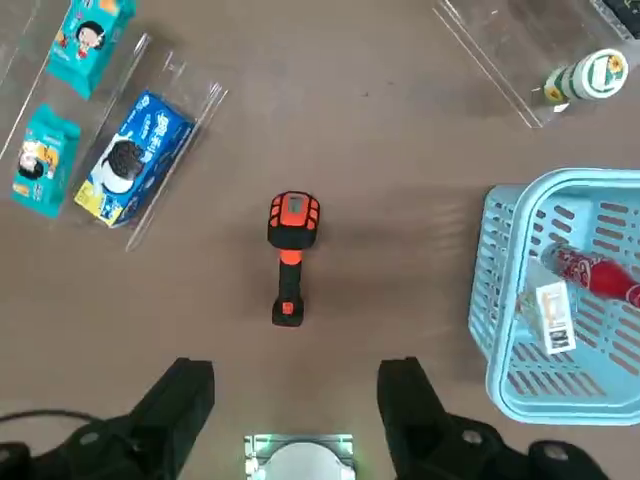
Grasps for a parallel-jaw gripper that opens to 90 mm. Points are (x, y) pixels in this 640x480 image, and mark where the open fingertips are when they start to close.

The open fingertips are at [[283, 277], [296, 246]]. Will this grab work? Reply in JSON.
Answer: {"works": false, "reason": "too_narrow"}

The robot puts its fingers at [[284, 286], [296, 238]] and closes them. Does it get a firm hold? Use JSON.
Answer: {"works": false, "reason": "too_narrow"}

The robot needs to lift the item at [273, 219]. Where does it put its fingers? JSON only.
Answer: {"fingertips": [[272, 261], [307, 261]]}

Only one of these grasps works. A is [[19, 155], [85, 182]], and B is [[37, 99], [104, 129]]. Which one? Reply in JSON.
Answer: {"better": "A", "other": "off_balance"}

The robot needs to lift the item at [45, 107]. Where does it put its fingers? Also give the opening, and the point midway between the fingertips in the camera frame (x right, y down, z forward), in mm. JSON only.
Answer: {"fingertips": [[20, 144], [88, 179]], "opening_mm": 89, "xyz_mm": [-338, -104, 484]}

